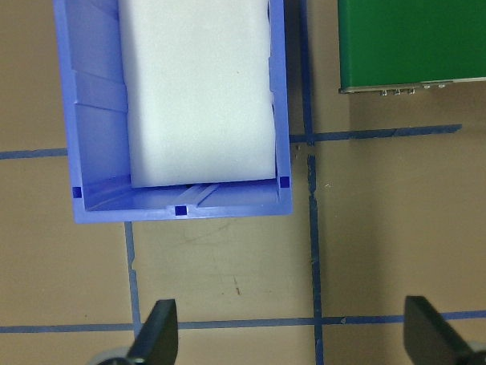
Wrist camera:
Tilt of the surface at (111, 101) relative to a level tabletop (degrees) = 87
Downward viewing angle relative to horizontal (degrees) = 81
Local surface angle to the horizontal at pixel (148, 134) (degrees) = 2
